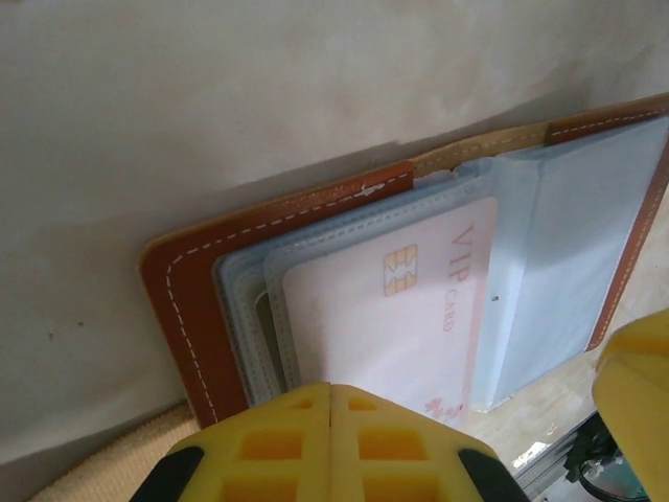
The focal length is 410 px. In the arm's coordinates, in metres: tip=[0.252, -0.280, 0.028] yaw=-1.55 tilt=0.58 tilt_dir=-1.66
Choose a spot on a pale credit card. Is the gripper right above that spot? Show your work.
Pale credit card: pixel (387, 314)
Going straight down, the gripper lands at: (299, 365)
Error right in the picture ≈ 0.015 m
Error up in the picture ≈ 0.019 m
Picture right, in the arm's axes = (cos(yaw), sin(yaw)) = (cos(-1.55), sin(-1.55)) = (0.021, -1.000)
Picture up, in the arm's axes = (-sin(yaw), cos(yaw)) = (1.000, 0.021)
Move = error right × picture right + error up × picture up = 0.015 × (0.021, -1.000) + 0.019 × (1.000, 0.021) = (0.019, -0.015) m
Target = tip + move = (0.252, -0.280) + (0.019, -0.015) = (0.271, -0.295) m
Distance to move = √(0.019² + (-0.015)²) = 0.024 m
Lined up (within 0.02 m)? 0.024 ≥ 0.02, so no
